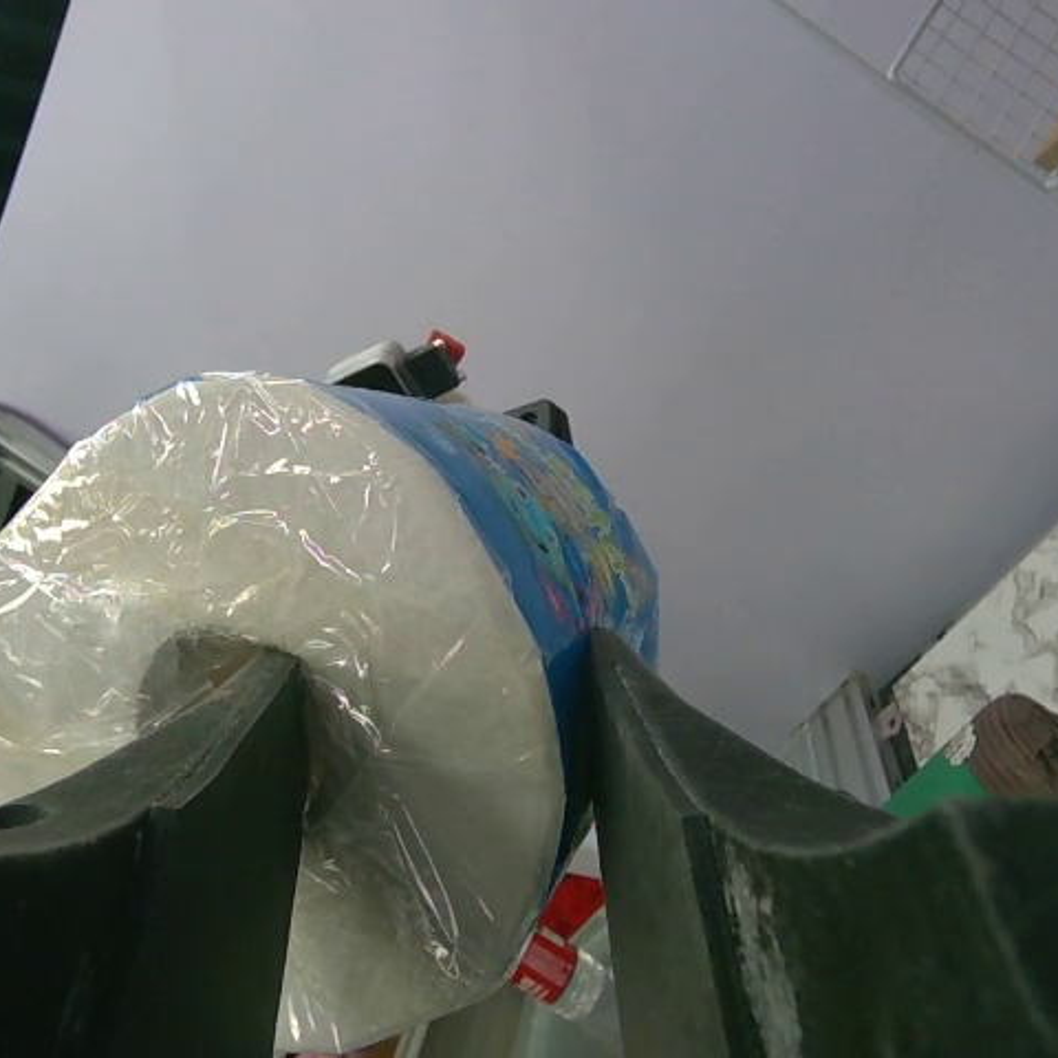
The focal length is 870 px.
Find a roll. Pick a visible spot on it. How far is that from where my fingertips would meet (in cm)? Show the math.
Where the fingertips would meet: pixel (455, 648), depth ≈ 14.9 cm
Roll: pixel (433, 552), depth ≈ 11.7 cm
Forward = object depth - fingertip depth = 11.7 - 14.9 = -3.2 cm
Right of the fingertips ≈ -0.2 cm
Down from the fingertips ≈ -1.7 cm
Distance = sqrt(forward^2 + right^2 + down^2) = sqrt((-3.2)^2 + (-0.2)^2 + (-1.7)^2) = 3.6 cm
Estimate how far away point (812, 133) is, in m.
0.64
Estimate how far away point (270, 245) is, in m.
0.77
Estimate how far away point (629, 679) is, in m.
0.11
